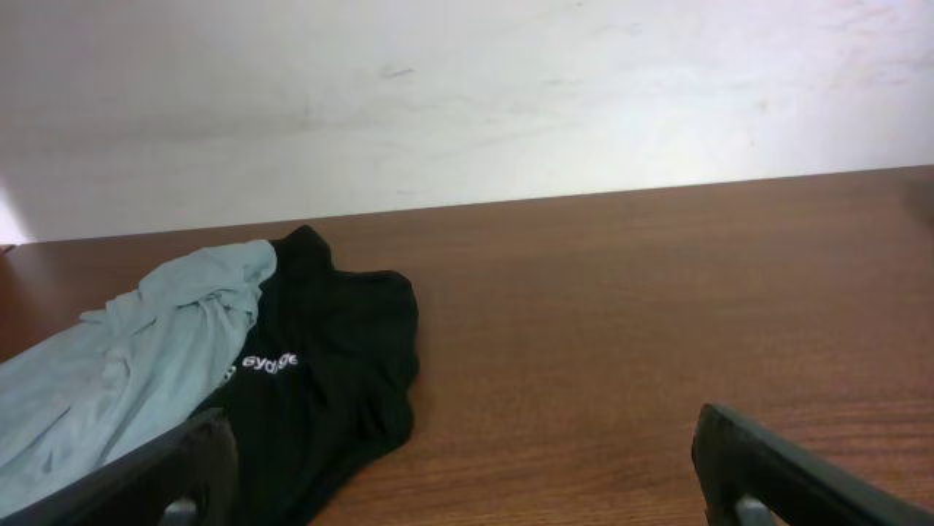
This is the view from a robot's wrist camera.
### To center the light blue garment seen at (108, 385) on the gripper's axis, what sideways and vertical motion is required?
left: 25 centimetres / down: 15 centimetres

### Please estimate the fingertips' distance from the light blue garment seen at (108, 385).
35 centimetres

